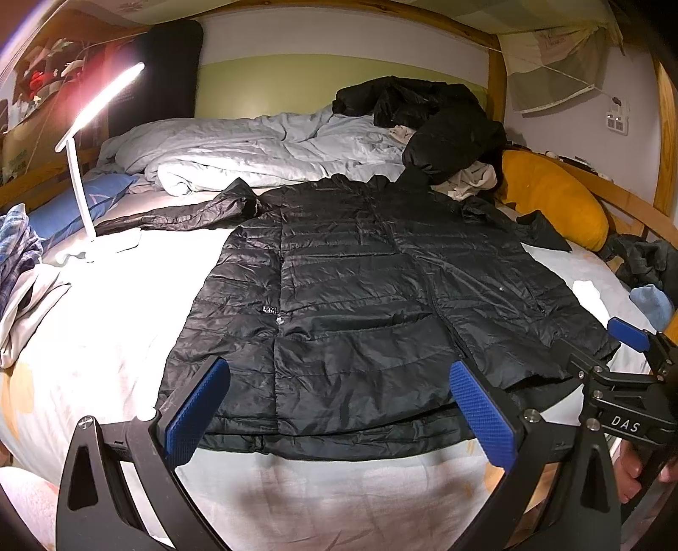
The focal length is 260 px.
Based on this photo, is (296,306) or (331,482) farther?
(296,306)

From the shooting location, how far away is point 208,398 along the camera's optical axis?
0.09m

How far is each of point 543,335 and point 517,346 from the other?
9.3cm

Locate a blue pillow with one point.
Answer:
(72,208)

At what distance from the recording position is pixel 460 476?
0.14m

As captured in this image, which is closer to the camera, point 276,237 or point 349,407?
point 349,407

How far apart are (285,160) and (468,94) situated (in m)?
0.89

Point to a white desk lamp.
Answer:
(78, 181)

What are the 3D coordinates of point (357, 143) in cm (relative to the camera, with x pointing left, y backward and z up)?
(-7.6, -85.4, 51.1)

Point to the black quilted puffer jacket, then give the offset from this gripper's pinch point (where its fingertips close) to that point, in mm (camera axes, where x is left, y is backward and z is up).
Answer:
[360,305], offset (-25, -137, 11)

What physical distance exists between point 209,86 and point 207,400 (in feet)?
4.33

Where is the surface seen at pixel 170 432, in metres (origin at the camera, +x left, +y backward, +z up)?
(0.051, -0.057, -0.045)

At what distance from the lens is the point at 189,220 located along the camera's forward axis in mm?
480

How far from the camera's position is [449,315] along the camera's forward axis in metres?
0.27

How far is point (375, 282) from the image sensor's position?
0.979 ft

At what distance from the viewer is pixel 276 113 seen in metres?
0.96

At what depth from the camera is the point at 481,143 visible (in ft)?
2.52

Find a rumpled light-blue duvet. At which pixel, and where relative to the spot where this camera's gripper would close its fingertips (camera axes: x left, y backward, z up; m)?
[263,153], offset (0.270, -0.713, 0.510)

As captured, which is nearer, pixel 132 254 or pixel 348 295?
pixel 348 295

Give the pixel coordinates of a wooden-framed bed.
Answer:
(627, 204)

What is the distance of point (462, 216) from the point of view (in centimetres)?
57.4

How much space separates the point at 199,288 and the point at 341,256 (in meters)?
0.20
